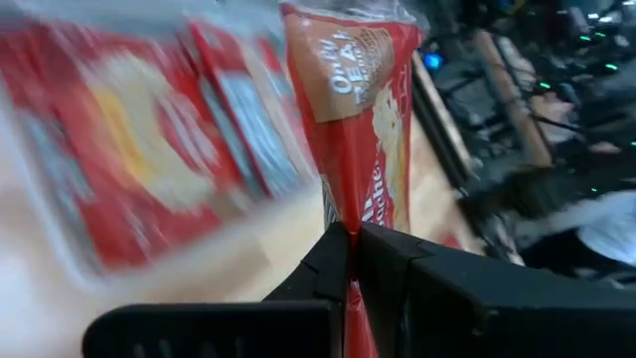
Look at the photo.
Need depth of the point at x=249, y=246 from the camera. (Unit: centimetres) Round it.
approx. 31 cm
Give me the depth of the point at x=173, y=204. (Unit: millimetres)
approx. 231 mm
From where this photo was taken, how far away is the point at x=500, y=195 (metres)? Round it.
approx. 0.62 m
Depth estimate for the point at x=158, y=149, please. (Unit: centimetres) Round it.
approx. 23 cm
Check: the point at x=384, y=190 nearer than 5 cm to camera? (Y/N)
N
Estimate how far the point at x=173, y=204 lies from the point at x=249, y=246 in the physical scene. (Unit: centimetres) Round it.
approx. 10 cm
